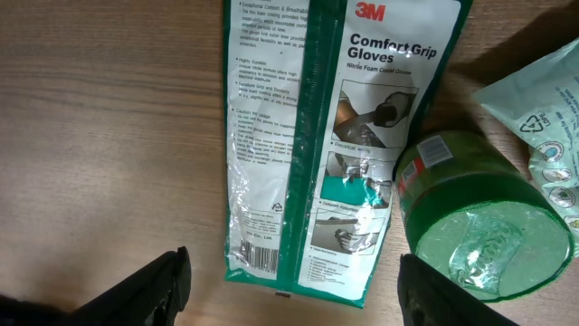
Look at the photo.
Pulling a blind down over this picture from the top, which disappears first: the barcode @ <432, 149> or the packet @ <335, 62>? the packet
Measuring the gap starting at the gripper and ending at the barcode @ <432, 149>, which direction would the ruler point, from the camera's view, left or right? right
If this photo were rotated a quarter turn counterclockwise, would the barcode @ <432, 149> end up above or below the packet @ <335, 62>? above
